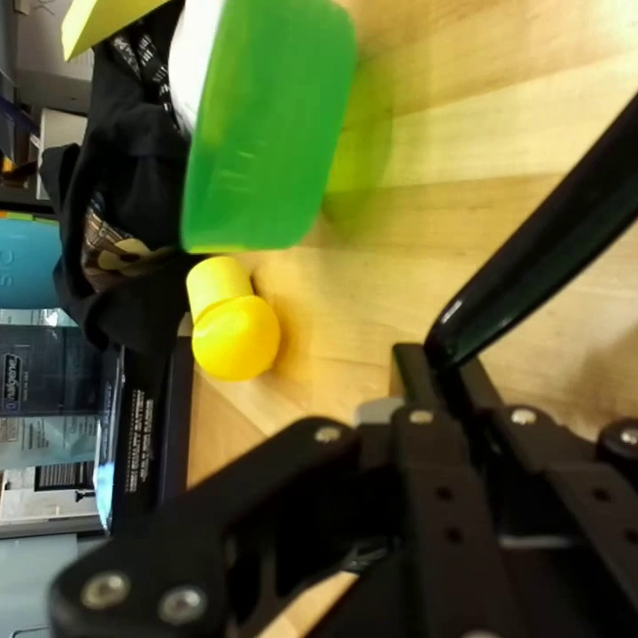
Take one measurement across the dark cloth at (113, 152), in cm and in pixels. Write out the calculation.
True size ≈ 22.9 cm
Opposite edges: (101, 43), (135, 351)
Apparent size = sqrt((135 - 101)^2 + (351 - 43)^2) = 310 px
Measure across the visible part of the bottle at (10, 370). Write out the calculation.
True size ≈ 8.4 cm
Opposite edges: (10, 325), (10, 416)
Apparent size = 416 - 325 = 91 px
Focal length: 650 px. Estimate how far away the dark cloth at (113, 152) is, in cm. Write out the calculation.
Distance from the camera = focal length * true size / apparent size = 650 * 22.9 / 310 = 48.0 cm
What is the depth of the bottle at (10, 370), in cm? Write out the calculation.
Distance from the camera = focal length * true size / apparent size = 650 * 8.4 / 91 = 60.0 cm
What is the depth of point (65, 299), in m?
0.52
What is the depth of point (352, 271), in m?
0.28
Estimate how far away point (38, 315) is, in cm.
63.7
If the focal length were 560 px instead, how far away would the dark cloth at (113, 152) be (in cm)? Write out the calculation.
Distance from the camera = focal length * true size / apparent size = 560 * 22.9 / 310 = 41.4 cm
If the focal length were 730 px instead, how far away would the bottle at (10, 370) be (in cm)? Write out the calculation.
Distance from the camera = focal length * true size / apparent size = 730 * 8.4 / 91 = 67.4 cm
